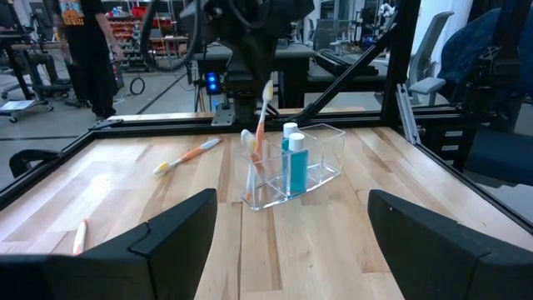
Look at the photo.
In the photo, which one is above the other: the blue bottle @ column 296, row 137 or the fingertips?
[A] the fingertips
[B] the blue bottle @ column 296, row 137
[B] the blue bottle @ column 296, row 137
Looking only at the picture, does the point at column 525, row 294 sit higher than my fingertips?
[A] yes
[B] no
[B] no
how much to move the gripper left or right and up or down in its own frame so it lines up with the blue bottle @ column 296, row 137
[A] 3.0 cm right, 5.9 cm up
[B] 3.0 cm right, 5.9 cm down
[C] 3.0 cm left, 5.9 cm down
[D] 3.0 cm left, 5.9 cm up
[B] 3.0 cm right, 5.9 cm down
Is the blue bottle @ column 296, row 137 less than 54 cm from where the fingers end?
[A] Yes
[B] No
[A] Yes
